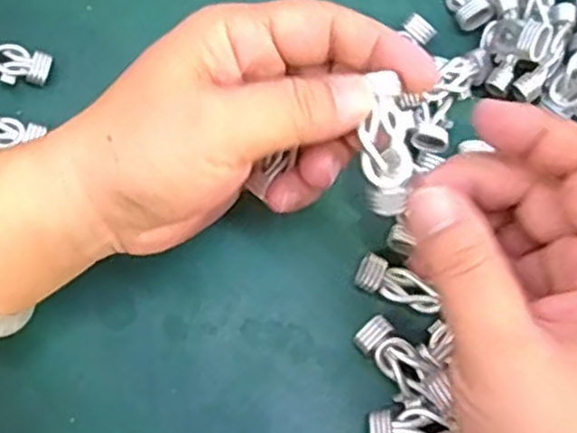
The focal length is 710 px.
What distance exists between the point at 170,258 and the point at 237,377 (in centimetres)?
5.6

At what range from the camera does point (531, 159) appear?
22.5 cm

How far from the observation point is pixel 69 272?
247 millimetres

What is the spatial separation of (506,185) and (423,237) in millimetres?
38

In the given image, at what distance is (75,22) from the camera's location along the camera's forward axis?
0.32m

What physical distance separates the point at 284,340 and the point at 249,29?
0.13 m

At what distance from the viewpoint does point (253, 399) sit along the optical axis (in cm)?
28.7

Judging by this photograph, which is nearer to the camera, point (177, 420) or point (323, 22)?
point (323, 22)

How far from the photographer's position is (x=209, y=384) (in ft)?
0.94

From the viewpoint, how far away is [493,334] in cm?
20.4

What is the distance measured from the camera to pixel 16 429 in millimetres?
275

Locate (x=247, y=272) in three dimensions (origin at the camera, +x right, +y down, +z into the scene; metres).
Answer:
(-0.017, 0.023, 0.301)

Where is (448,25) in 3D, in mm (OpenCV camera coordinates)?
(73, -89, 336)

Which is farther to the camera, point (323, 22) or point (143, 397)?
point (143, 397)

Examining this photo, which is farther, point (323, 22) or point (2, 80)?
point (2, 80)

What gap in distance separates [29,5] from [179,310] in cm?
16.3

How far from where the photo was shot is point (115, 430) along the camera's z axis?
0.28m

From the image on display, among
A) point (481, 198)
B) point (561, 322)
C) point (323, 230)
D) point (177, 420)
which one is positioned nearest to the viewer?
point (561, 322)

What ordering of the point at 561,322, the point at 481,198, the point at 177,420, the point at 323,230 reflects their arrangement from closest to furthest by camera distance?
the point at 561,322 → the point at 481,198 → the point at 177,420 → the point at 323,230

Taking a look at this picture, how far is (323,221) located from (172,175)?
115 mm

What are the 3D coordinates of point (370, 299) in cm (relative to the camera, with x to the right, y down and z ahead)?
(3.3, 3.4, 30.3)

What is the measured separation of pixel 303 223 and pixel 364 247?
0.03m

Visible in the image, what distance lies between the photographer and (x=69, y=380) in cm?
28.2
